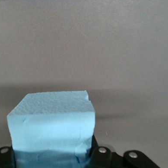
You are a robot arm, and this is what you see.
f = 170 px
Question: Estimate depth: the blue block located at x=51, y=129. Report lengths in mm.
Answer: Approximately 103 mm.

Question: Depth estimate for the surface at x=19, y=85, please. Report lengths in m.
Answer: 0.224 m or so.

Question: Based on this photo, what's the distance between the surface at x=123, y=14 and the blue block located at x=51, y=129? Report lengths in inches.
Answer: My estimate is 7.0 in.

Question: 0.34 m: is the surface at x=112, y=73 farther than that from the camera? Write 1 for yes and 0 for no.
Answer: 0

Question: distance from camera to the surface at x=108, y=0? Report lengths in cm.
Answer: Depth: 21.1 cm.

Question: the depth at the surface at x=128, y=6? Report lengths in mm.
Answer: Close to 214 mm.

